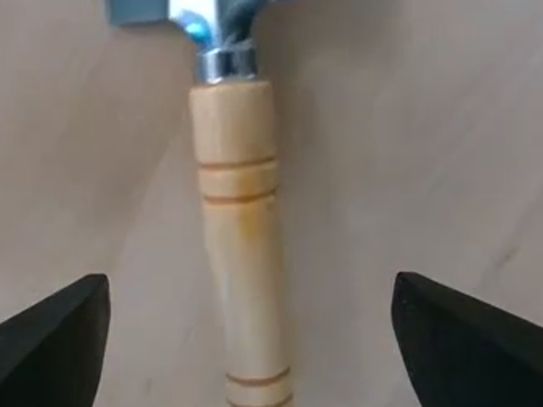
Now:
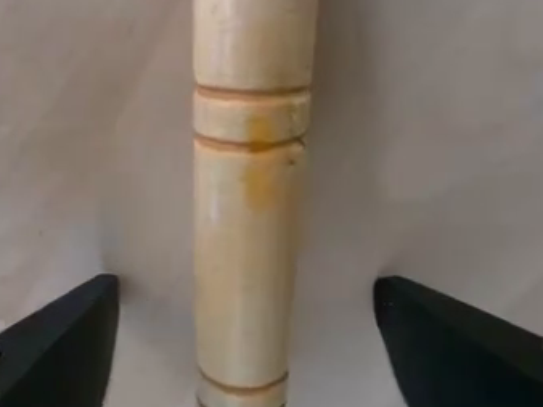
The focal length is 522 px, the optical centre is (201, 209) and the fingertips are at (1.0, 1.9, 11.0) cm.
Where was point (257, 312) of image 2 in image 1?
[262, 317]
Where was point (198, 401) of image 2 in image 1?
[228, 401]
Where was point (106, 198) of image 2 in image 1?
[136, 261]
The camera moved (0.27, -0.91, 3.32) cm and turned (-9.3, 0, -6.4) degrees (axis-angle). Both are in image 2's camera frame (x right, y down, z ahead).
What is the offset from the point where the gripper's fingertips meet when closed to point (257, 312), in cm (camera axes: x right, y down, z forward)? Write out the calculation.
Same point in image 1: (262, 317)
Lens distortion: small
Without the rotation = (262, 317) rotated by (9.3, 0, 6.4) degrees = (253, 237)
Shift in y = 237 - 312 = -75 px
Pixels from centre = 237 - 209 = 28 px
Depth = (focal length · move down - pixels from centre · move ahead) / shift = (522 · (-0.91) - 28 · 3.32) / (-75) = (-475.02 - 92.96) / (-75) = -567.98 / (-75) = 7.6 cm
Right of the camera = (x - centre x) · depth / focal length = (257 - 201) · 7.6 / 522 = 0.8 cm
Down from the camera = (y - centre y) · depth / focal length = (312 - 209) · 7.6 / 522 = 1.5 cm
From the fingertips = (right, down, depth) - fingertips = (0.8, 1.5, 7.6) - (1.0, 1.9, 11.0) = (-0.2, -0.4, -3.4) cm
Would closing now pinch that exact spot? maybe
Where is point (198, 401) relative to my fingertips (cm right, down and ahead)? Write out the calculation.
Same point in image 1: (228, 401)
Lens distortion: small
Without the rotation = (228, 401) rotated by (9.3, 0, 6.4) degrees = (211, 311)
Shift in y = 311 - 401 = -90 px
Pixels from centre = 311 - 209 = 102 px
Depth = (focal length · move down - pixels from centre · move ahead) / shift = (522 · (-0.91) - 102 · 3.32) / (-90) = (-475.02 - 338.64) / (-90) = -813.66 / (-90) = 9.0 cm
Right of the camera = (x - centre x) · depth / focal length = (198 - 201) · 9.0 / 522 = -0.1 cm
Down from the camera = (y - centre y) · depth / focal length = (401 - 209) · 9.0 / 522 = 3.3 cm
From the fingertips = (right, down, depth) - fingertips = (-0.1, 3.3, 9.0) - (1.0, 1.9, 11.0) = (-1.1, 1.4, -2.0) cm
Would closing now pinch that exact spot? yes
